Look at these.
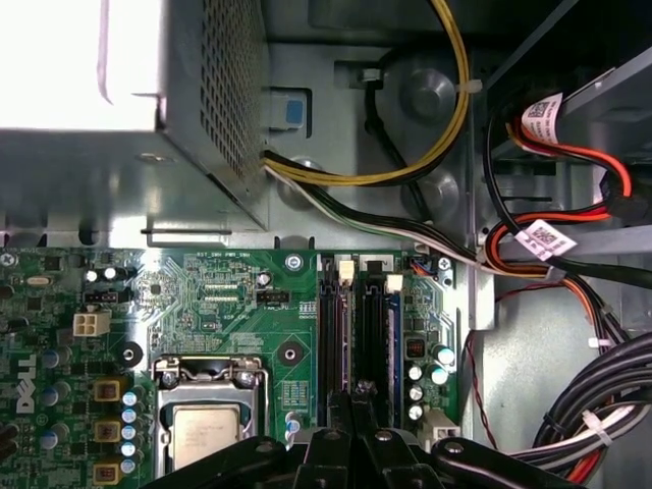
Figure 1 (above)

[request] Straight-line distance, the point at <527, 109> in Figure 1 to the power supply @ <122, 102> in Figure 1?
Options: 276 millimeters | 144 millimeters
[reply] 144 millimeters
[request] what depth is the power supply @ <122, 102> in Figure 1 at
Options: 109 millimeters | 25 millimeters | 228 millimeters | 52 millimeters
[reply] 52 millimeters
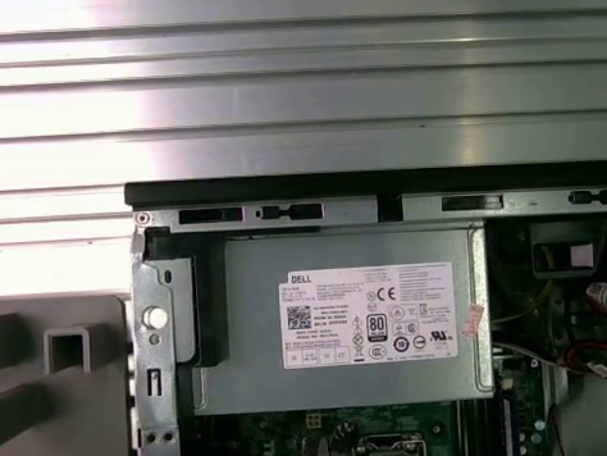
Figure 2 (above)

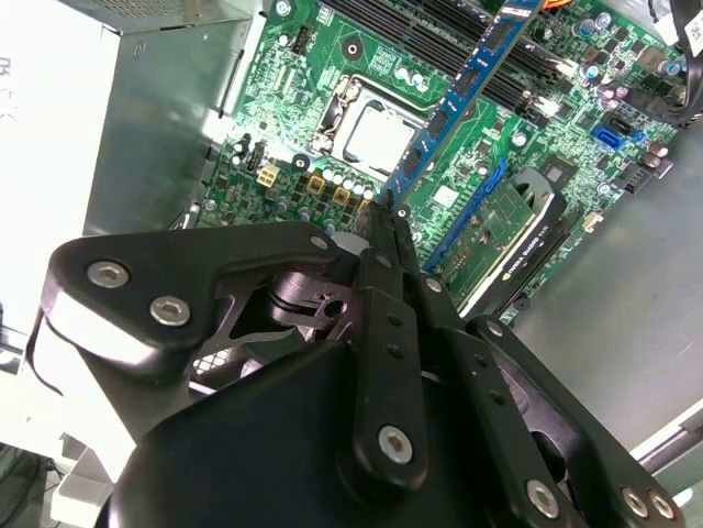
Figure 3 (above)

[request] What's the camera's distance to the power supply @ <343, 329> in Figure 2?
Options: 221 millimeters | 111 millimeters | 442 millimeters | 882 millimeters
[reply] 221 millimeters
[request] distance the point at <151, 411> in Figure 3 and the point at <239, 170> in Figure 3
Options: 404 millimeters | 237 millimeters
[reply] 237 millimeters
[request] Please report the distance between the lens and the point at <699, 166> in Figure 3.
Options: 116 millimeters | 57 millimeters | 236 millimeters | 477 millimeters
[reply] 236 millimeters
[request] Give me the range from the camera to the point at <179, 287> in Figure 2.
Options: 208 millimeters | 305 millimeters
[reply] 208 millimeters
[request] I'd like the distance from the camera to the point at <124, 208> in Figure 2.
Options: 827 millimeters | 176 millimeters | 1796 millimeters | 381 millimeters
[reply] 381 millimeters
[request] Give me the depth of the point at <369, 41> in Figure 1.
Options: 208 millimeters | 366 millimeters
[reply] 208 millimeters
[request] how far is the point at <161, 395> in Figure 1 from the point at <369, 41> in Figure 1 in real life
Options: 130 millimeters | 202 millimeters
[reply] 202 millimeters
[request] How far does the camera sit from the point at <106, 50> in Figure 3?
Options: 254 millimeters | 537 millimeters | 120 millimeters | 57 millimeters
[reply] 120 millimeters
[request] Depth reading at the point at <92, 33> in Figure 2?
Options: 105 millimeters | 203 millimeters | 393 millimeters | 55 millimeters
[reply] 393 millimeters
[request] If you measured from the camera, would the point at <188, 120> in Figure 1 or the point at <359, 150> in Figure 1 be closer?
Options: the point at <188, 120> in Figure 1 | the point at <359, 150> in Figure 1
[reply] the point at <188, 120> in Figure 1
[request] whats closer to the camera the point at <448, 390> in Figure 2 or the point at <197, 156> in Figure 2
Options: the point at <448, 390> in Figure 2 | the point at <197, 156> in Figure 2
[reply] the point at <448, 390> in Figure 2
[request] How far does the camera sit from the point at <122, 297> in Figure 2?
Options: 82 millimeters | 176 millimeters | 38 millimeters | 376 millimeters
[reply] 376 millimeters
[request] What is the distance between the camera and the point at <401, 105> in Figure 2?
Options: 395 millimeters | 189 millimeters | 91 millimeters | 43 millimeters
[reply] 395 millimeters
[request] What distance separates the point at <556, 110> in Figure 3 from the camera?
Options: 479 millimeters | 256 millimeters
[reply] 256 millimeters
